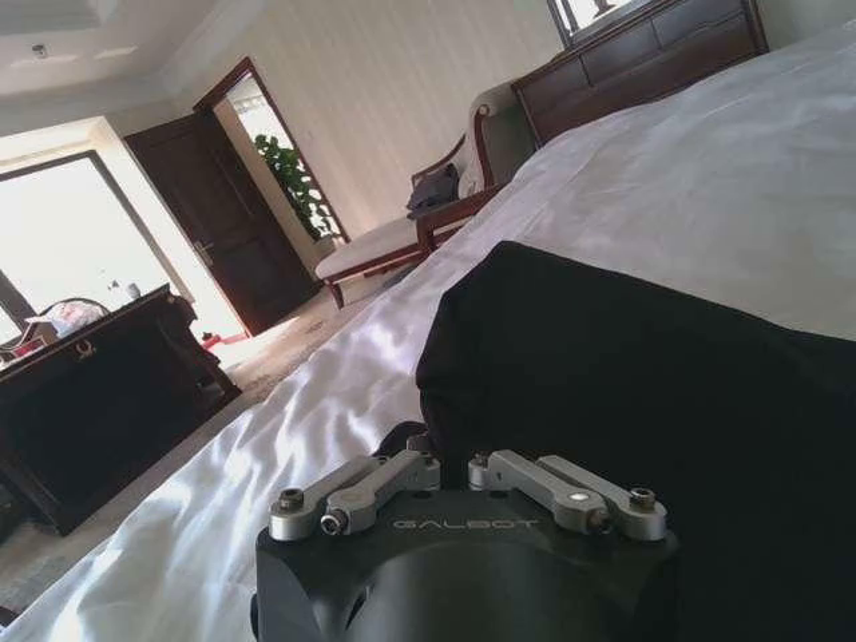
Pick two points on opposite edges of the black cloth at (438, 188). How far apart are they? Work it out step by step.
True span ~ 39.6 cm
Edges: (406, 204), (458, 179)
Span in the image = sqrt((458 - 406)**2 + (204 - 179)**2) = 58 px
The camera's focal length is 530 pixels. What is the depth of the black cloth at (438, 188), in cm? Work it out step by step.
Distance from the camera = focal length * true span / span in the image = 530 * 39.6 / 58 = 361.9 cm
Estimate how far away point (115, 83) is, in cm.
426.5
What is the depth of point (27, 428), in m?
2.408
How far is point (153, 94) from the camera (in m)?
4.478
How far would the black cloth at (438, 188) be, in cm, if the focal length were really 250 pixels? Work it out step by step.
Distance from the camera = focal length * true span / span in the image = 250 * 39.6 / 58 = 170.7 cm
